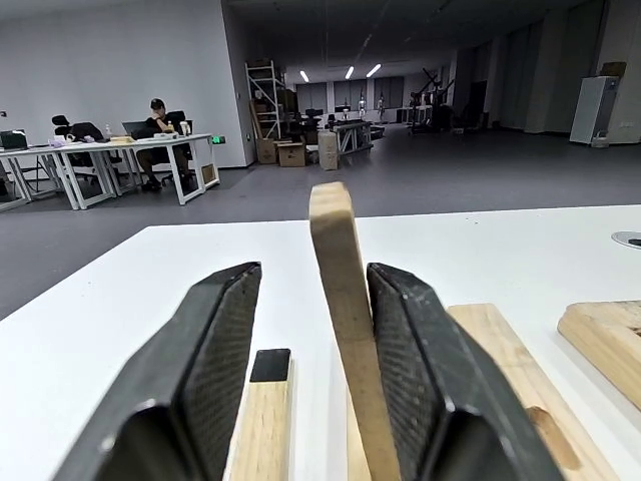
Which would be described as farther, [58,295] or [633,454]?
[58,295]

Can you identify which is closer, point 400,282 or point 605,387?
point 400,282

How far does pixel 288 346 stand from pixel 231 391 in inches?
6.61

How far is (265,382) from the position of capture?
0.188 meters

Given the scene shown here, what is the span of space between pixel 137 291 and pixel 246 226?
0.644ft

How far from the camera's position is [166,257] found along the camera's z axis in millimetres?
401

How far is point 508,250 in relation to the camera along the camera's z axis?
0.363m

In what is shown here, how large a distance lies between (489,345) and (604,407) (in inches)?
2.68

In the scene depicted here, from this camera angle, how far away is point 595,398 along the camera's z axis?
0.586 feet

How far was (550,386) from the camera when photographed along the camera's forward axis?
163mm

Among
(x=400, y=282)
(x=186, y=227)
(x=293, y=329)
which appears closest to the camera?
(x=400, y=282)

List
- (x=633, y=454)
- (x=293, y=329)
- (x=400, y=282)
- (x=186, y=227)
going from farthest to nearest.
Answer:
1. (x=186, y=227)
2. (x=293, y=329)
3. (x=633, y=454)
4. (x=400, y=282)

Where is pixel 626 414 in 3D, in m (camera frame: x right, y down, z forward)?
(0.173, 0.089, 0.168)

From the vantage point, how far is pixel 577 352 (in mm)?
211

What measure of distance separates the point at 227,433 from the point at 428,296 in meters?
0.056

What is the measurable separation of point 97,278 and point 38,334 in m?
0.100

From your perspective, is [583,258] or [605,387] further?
[583,258]

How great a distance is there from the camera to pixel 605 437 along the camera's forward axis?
158 mm

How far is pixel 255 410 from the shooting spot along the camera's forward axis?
17.1cm

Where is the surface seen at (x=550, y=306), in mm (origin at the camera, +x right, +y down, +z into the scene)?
(197, 43, 260)

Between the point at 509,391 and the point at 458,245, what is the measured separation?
361mm

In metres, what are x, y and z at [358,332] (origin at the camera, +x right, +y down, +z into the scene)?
(0.011, 0.023, 0.090)

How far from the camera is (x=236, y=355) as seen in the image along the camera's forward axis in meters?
0.076
